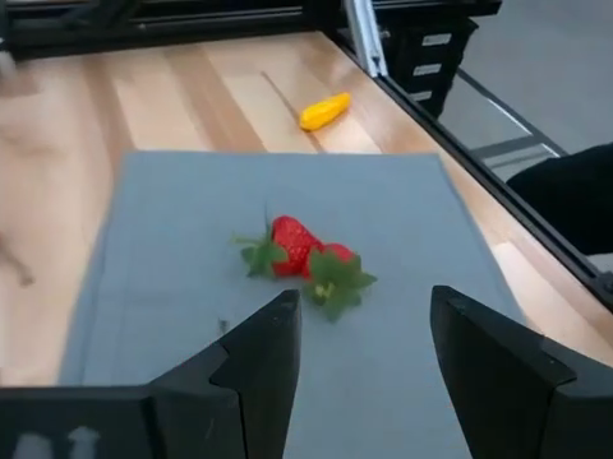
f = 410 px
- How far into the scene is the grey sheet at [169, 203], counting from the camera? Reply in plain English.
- Relative to the camera, the grey sheet at [169, 203] sits at a depth of 27.0 cm.
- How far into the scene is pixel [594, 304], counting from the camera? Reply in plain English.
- Relative to the camera, pixel [594, 304] sits at a depth of 24.9 cm.
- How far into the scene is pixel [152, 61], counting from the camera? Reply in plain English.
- Relative to the camera, pixel [152, 61] sits at a depth of 39.4 cm.
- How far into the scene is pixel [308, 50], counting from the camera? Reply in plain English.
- Relative to the camera, pixel [308, 50] sits at a depth of 44.2 cm.
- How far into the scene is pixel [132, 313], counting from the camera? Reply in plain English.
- Relative to the camera, pixel [132, 313] sits at a depth of 21.7 cm.
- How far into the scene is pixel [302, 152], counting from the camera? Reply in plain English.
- Relative to the camera, pixel [302, 152] sits at a depth of 32.4 cm.
